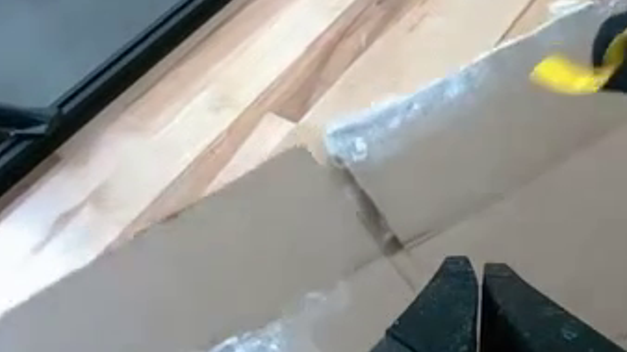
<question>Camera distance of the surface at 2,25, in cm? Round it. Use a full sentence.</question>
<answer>The range from the camera to the surface at 2,25 is 217 centimeters.</answer>
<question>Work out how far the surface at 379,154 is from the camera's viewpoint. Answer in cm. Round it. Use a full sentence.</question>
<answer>The camera sees the surface at 379,154 at a depth of 43 centimeters.</answer>
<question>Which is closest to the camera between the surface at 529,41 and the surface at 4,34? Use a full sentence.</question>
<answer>The nearer to the camera, of the surface at 529,41 and the surface at 4,34, is the surface at 529,41.</answer>
